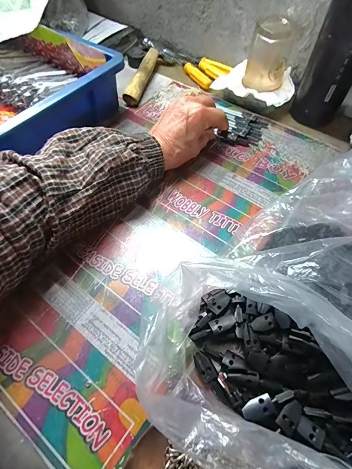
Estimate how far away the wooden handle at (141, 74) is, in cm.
44.5
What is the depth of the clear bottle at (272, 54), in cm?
38.6
